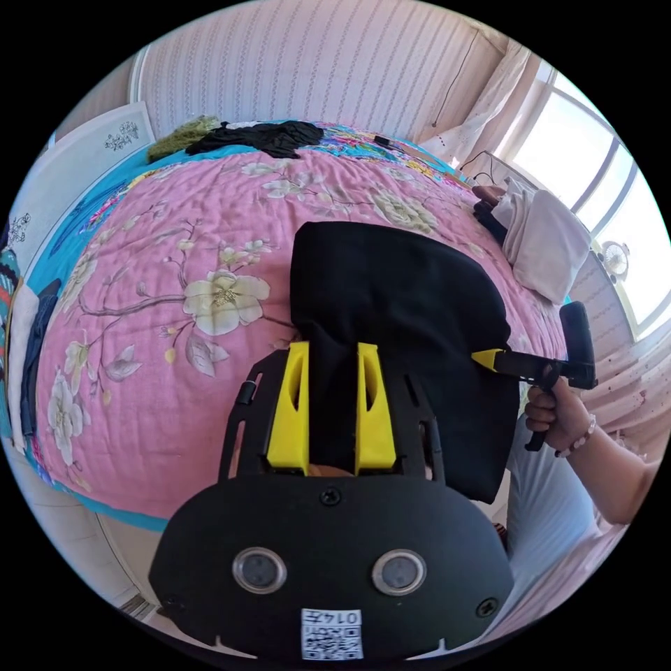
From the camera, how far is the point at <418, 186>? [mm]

Its depth is about 622 mm.

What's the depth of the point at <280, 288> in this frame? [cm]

It's roughly 27.8 cm from the lens.

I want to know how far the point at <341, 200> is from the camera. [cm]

Maybe 45.7 cm.

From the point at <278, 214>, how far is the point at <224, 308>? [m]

approx 0.258 m

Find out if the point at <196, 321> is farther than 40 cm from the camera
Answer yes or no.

no

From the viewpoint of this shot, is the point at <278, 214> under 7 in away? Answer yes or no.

no

